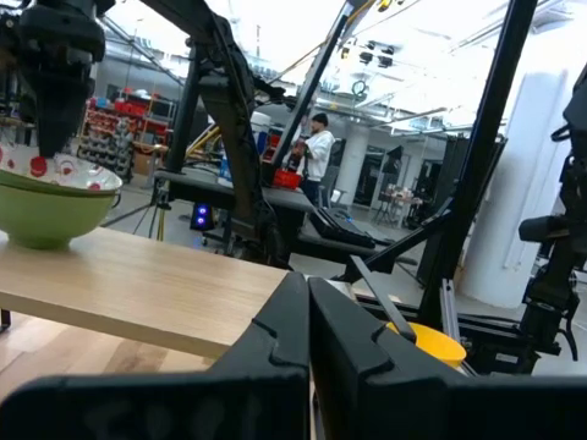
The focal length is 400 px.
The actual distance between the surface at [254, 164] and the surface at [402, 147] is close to 3.410 m.
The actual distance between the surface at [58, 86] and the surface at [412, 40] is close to 3.947 m.
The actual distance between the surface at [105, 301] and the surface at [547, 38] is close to 3.521 m.
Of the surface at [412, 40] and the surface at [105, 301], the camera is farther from the surface at [412, 40].
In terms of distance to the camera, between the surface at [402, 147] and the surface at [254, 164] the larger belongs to the surface at [402, 147].
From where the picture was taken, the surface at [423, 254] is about 0.844 m away.
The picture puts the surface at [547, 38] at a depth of 2.886 m.
